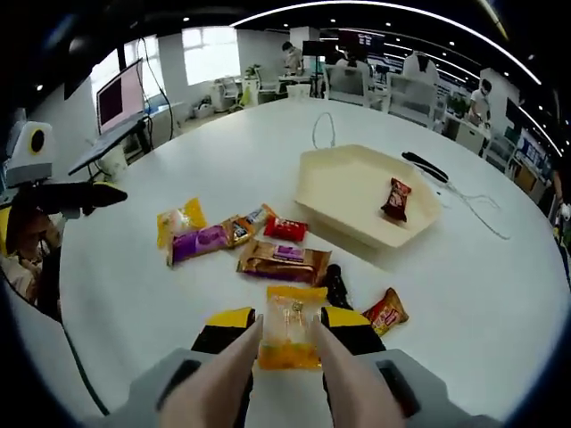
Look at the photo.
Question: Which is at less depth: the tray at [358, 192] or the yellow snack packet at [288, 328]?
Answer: yellow snack packet

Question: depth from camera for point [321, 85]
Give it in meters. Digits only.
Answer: 3.040

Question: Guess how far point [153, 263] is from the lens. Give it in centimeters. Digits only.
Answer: 18.0

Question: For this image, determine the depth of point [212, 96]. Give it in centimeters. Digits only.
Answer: 358.6

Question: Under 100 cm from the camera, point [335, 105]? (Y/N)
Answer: Y

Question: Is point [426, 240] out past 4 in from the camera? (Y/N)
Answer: Y

